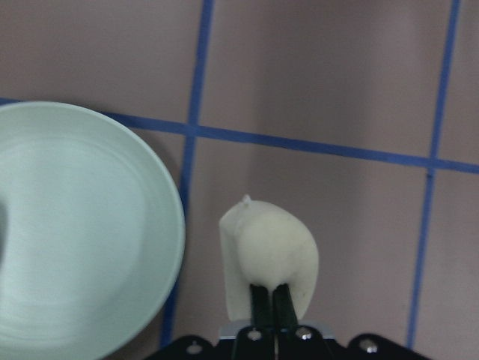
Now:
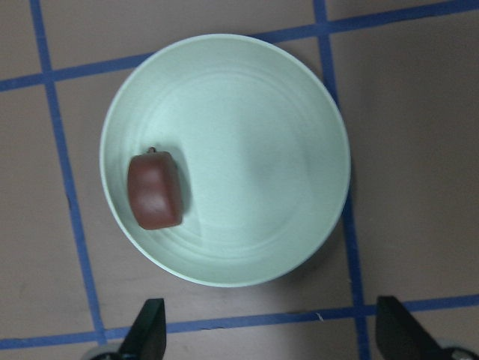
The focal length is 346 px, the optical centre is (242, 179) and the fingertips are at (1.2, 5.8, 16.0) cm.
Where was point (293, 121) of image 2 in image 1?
[139, 206]
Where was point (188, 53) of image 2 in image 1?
[46, 114]
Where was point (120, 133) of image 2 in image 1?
out of view
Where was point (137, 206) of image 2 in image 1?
out of view
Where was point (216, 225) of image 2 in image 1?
[24, 299]
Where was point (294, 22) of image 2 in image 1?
[166, 116]
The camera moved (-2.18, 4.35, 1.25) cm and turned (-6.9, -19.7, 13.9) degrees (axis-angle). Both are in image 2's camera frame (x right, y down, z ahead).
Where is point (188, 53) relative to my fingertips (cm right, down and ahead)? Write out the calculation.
Same point in image 1: (46, 114)
Lens distortion: small
Corrected for the turn = (46, 114) rotated by (6.9, 19.7, -13.9) degrees = (166, 112)
Disparity in y = 112 - 53 = 59 px
Pixels from centre = 112 - 179 = -67 px
Depth = (focal length * move down - pixels from centre * move ahead) / disparity = (346 * 4.35 - (-67) * 1.25) / 59 = (1505.1 - (-83.75)) / 59 = 1588.85 / 59 = 26.9 cm
Right of the camera = (x - centre x) * depth / focal length = (188 - 242) * 26.9 / 346 = -4.2 cm
Down from the camera = (y - centre y) * depth / focal length = (53 - 179) * 26.9 / 346 = -9.8 cm
Offset = (right, down, depth) - fingertips = (-4.2, -9.8, 26.9) - (1.2, 5.8, 16.0) = (-5.4, -15.6, 10.9) cm
Between the fingers? no
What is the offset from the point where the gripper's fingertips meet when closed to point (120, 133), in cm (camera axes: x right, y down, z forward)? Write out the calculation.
Same point in image 1: out of view, so can't triangulate
Depth: about 28.6 cm
Right of the camera = (x - centre x) * depth / focal length = (120 - 242) * 28.6 / 346 = -10.1 cm
Down from the camera = (y - centre y) * depth / focal length = (133 - 179) * 28.6 / 346 = -3.8 cm
Offset = (right, down, depth) - fingertips = (-10.1, -3.8, 28.6) - (1.2, 5.8, 16.0) = (-11.3, -9.6, 12.6) cm
Between the fingers? no
